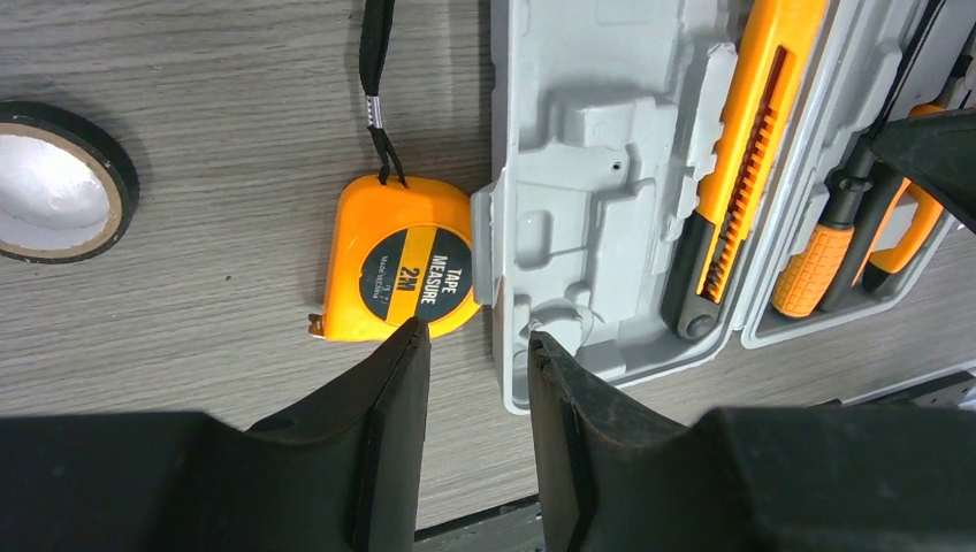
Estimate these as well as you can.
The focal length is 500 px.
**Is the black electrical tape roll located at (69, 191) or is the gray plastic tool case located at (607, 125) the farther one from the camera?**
gray plastic tool case

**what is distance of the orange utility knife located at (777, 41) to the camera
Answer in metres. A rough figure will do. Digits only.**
0.17

